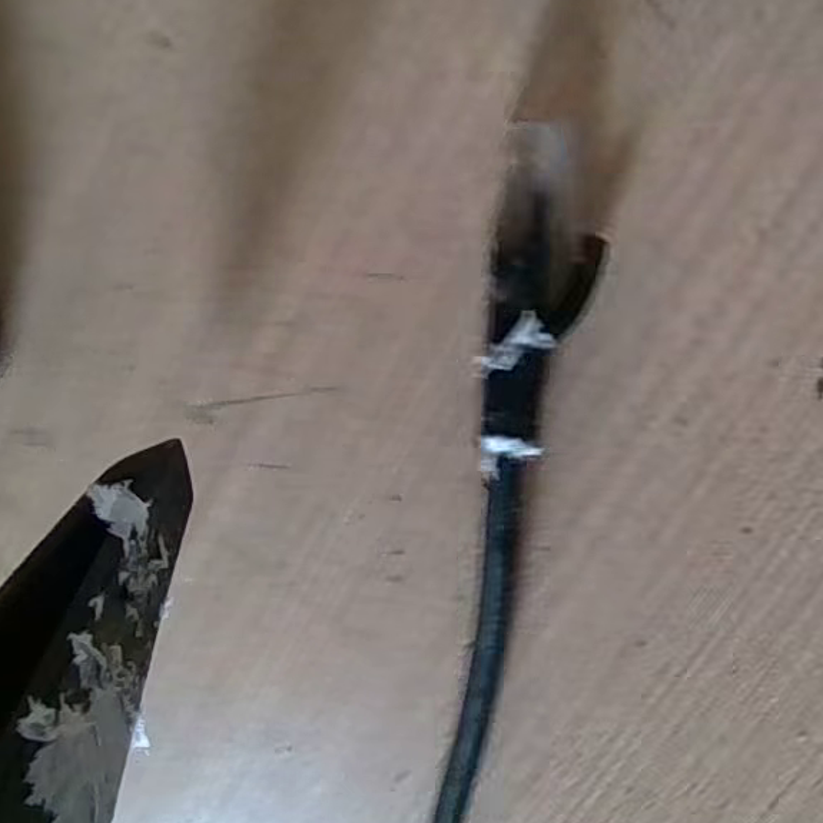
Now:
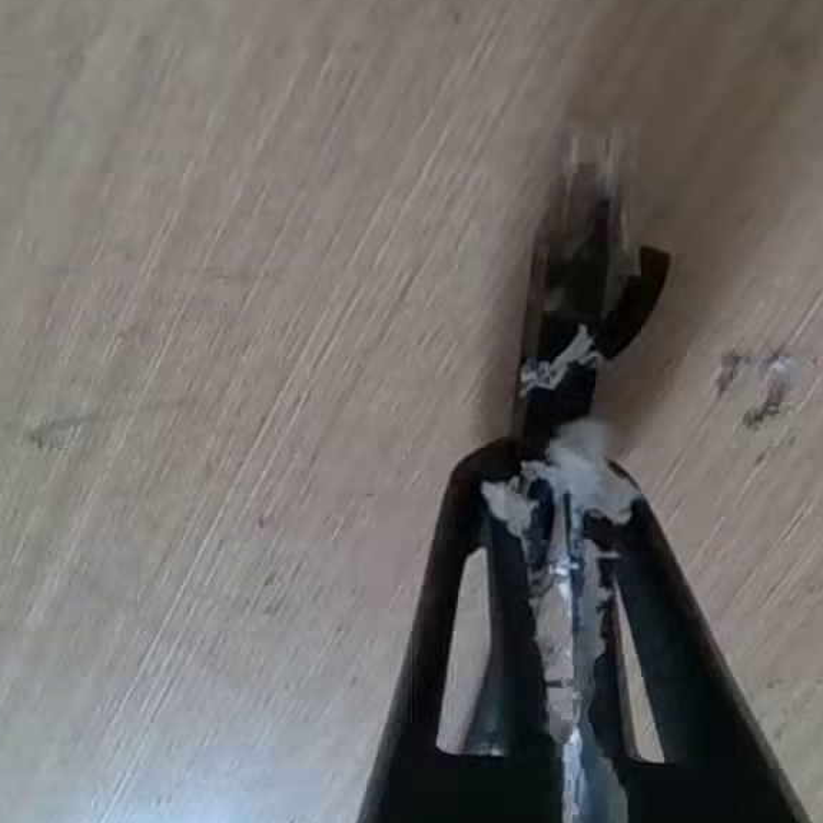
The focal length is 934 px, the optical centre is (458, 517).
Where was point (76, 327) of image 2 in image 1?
[243, 318]
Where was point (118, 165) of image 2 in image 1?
[291, 176]
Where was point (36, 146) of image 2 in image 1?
[221, 159]
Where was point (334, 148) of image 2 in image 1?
[481, 164]
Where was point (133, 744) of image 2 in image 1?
[264, 696]
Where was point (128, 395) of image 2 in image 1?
[283, 380]
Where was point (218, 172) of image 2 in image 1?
[377, 184]
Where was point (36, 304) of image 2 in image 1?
[210, 297]
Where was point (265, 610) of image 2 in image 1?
[390, 578]
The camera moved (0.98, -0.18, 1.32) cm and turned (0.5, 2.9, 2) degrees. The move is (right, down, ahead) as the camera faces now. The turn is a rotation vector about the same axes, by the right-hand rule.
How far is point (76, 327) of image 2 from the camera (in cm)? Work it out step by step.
Match in image 1: (243, 318)
Lens distortion: small
With the camera's turn undone = (243, 318) rotated by (-0.5, -2.9, -2) degrees = (186, 332)
Disparity in x = 186 − 76 = 110 px
Pixels from centre = 186 − 458 = -272 px
Depth = (focal length × move right − pixels from centre × move ahead) / disparity = (934 × 0.98 − (-272) × 1.32) / 110 = (915.32 − (-359.04)) / 110 = 1274.36 / 110 = 11.6 cm
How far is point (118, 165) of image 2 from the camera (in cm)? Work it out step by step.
Match in image 1: (291, 176)
Lens distortion: small
With the camera's turn undone = (291, 176) rotated by (-0.5, -2.9, -2) degrees = (231, 189)
Disparity in x = 231 − 118 = 113 px
Pixels from centre = 231 − 458 = -227 px
Depth = (focal length × move right − pixels from centre × move ahead) / disparity = (934 × 0.98 − (-227) × 1.32) / 113 = (915.32 − (-299.64)) / 113 = 1214.96 / 113 = 10.8 cm
